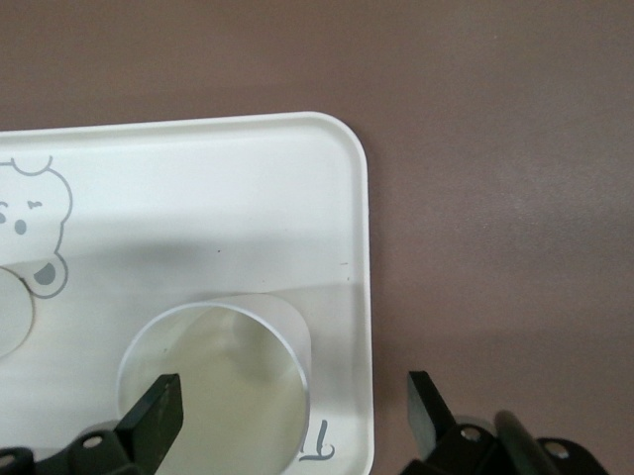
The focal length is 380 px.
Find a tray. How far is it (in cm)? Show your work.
Location: (181, 212)
Edge pixels: (31, 293), (369, 293)
Apparent size = 369 - 31 = 338 px
Physical size ~ 20.9 cm
Depth = focal length * physical size / apparent size = 380 * 20.9 / 338 = 23.5 cm
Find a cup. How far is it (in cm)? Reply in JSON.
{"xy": [239, 350], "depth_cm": 22.2}
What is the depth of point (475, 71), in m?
0.215
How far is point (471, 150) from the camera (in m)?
0.216
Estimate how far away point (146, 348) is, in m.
0.164
